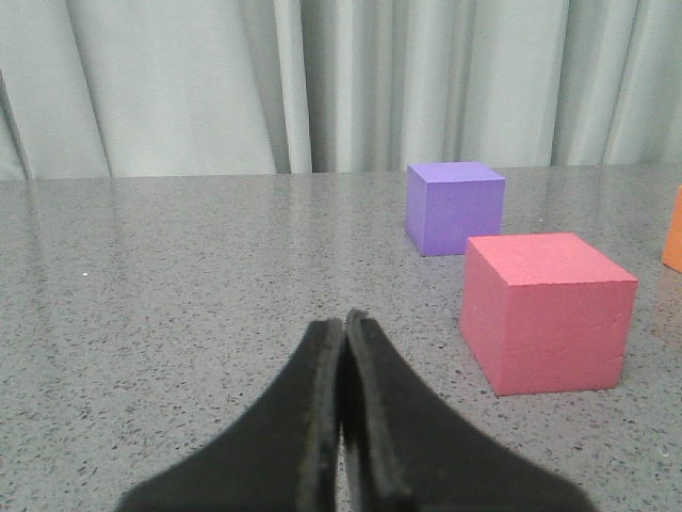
Looking at this photo, is the pink-red block near <548, 304> or the purple cube farther from where the picture was taken? Return JSON.
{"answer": "purple cube"}
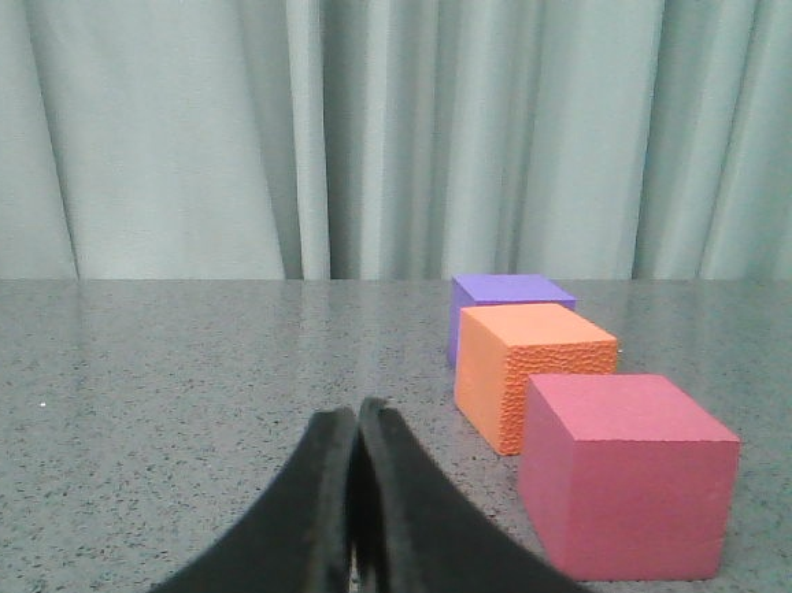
Looking at this photo, is the pink-red block near <629, 469> or the purple block near <470, 288> farther from where the picture was taken? Return JSON.
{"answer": "purple block"}
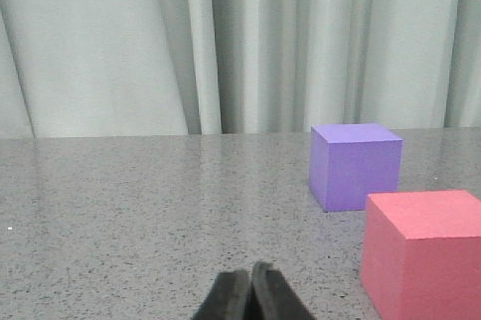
Looking at this photo, is the purple cube or the pink-red block farther from where the picture was taken? Return JSON.
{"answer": "purple cube"}
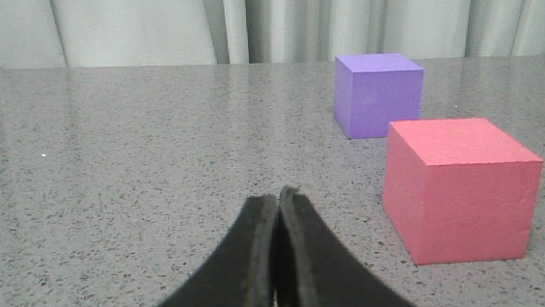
Looking at this photo, is the purple cube or the pink-red block near <462, 181> farther from where the picture was taken? Return JSON.
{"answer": "purple cube"}
